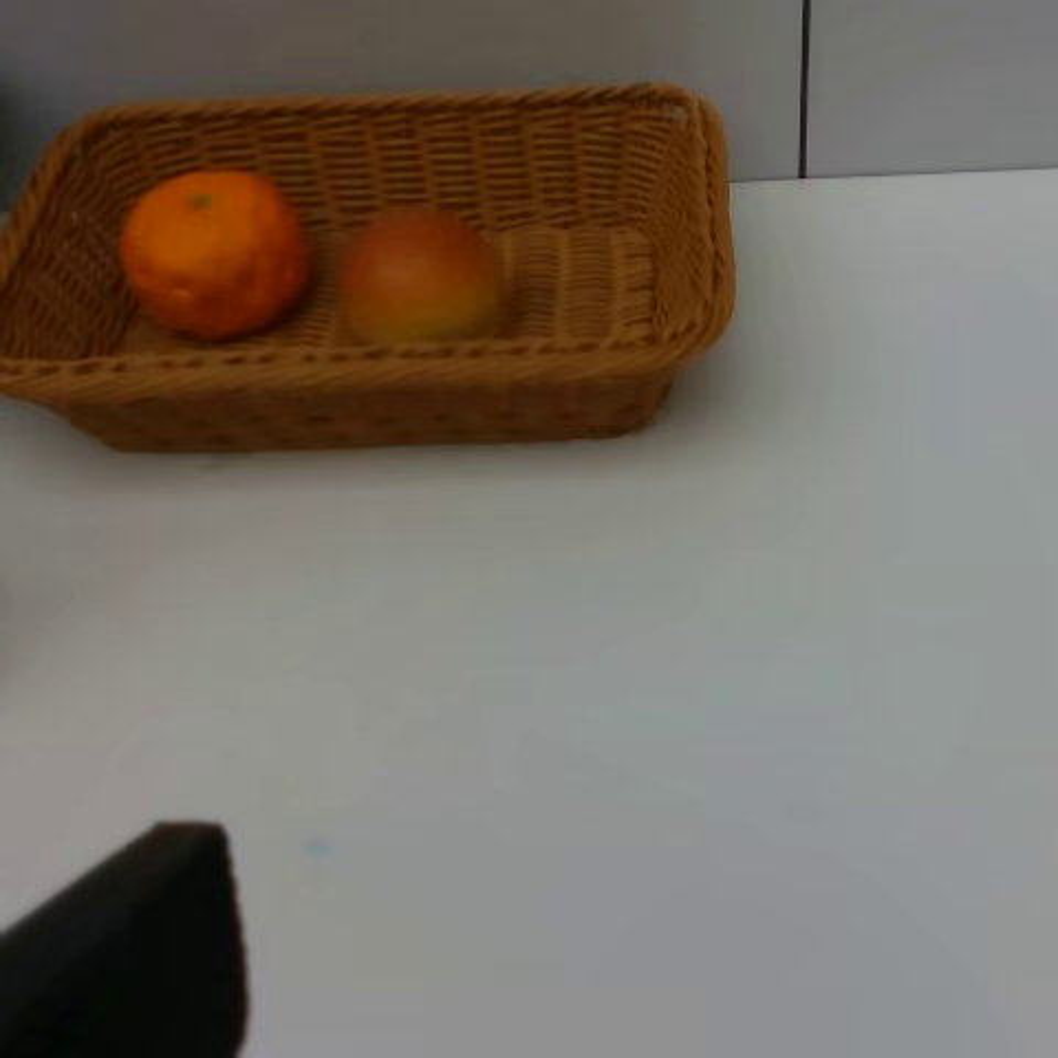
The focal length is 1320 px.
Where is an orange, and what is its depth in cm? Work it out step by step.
Location: (212, 252)
Opposite edges: (128, 283), (301, 225)
Span in the image = √((301 - 128)² + (283 - 225)²) = 182 px
Actual span ≈ 7.1 cm
Depth = focal length × actual span / span in the image = 1320 × 7.1 / 182 = 51.5 cm
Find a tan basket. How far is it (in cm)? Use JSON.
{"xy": [596, 188], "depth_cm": 59.4}
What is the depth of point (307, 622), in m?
0.47
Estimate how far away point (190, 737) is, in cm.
43.6
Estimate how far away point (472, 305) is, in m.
0.52
